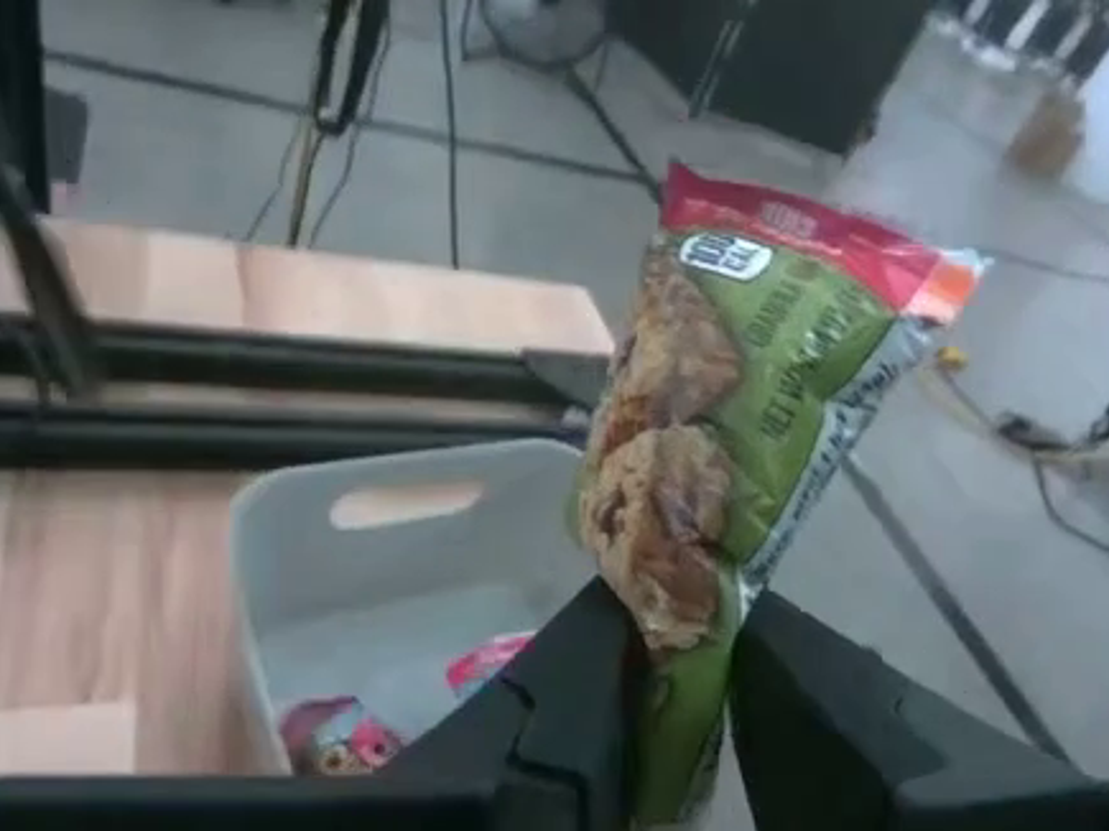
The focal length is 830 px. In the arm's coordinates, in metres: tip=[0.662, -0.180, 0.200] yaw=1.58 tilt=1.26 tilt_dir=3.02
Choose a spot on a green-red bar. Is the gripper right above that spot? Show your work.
Green-red bar: pixel (738, 419)
Going straight down, the gripper lands at: (676, 603)
Gap right in the picture ≈ -0.008 m, after correcting for the viewing angle (in raw pixels, the point is right of the landing spot)
Gap up in the picture ≈ -0.001 m
Picture right, in the arm's axes = (cos(yaw), sin(yaw)) = (cos(1.58), sin(1.58)) = (-0.009, 1.000)
Picture up, in the arm's axes = (-sin(yaw), cos(yaw)) = (-1.000, -0.009)
Move = gap right × picture right + gap up × picture up = -0.008 × (-0.009, 1.000) + (-0.001) × (-1.000, -0.009) = (0.001, -0.008) m
New position = tip + move = (0.662, -0.180) + (0.001, -0.008) = (0.663, -0.188) m
Distance to move = √(0.001² + (-0.008)²) = 0.008 m
Lined up (within 0.02 m)? 0.008 < 0.02, so yes
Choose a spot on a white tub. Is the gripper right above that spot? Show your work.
White tub: pixel (381, 551)
Going straight down, the gripper lands at: (676, 603)
Gap right in the picture ≈ -0.030 m
Gap up in the picture ≈ 0.149 m
Picture right, in the arm's axes = (cos(yaw), sin(yaw)) = (cos(1.58), sin(1.58)) = (-0.009, 1.000)
Picture up, in the arm's axes = (-sin(yaw), cos(yaw)) = (-1.000, -0.009)
Move = gap right × picture right + gap up × picture up = -0.030 × (-0.009, 1.000) + 0.149 × (-1.000, -0.009) = (-0.149, -0.031) m
New position = tip + move = (0.662, -0.180) + (-0.149, -0.031) = (0.513, -0.211) m
Distance to move = √((-0.149)² + (-0.031)²) = 0.152 m
Lined up (within 0.02 m)? 0.152 ≥ 0.02, so no
